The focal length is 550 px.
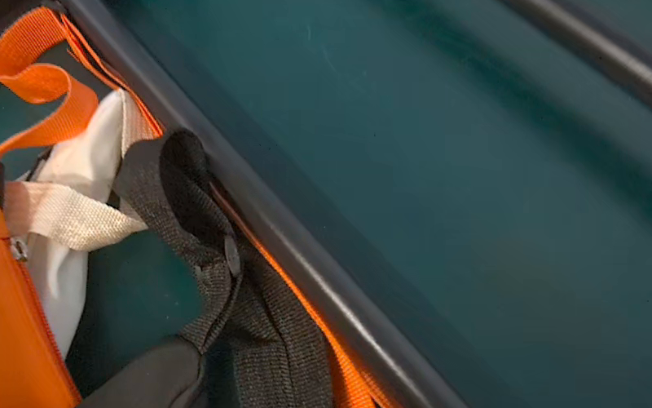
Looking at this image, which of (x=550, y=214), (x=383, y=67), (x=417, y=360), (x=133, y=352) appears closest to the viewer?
(x=417, y=360)

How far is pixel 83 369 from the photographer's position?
0.229 meters

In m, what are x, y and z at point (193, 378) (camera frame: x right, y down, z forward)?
(-0.051, 0.062, 0.201)

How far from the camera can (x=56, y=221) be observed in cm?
22.1

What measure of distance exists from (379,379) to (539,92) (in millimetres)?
168

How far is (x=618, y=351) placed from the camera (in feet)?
0.824

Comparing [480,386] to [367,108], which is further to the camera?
[367,108]

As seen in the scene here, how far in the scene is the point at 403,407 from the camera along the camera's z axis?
0.645ft

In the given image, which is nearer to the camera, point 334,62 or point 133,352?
point 133,352

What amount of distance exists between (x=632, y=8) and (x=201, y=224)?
0.799 ft

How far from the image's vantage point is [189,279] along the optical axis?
0.250 meters

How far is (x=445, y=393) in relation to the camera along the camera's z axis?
195 millimetres

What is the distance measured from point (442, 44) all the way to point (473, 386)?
163 mm

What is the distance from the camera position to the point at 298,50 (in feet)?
1.023

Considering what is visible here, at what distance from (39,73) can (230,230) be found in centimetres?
13.2

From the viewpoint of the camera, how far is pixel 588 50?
0.291 metres

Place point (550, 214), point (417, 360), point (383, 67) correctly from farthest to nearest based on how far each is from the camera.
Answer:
1. point (383, 67)
2. point (550, 214)
3. point (417, 360)

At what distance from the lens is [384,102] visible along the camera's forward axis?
299 mm

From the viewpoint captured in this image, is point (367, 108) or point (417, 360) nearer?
point (417, 360)

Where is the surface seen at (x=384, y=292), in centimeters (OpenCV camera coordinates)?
(2.3, 3.7, 25.4)

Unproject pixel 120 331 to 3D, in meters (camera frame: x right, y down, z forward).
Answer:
(-0.096, 0.055, 0.238)

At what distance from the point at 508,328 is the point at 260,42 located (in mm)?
183

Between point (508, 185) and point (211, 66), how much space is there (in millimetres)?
158
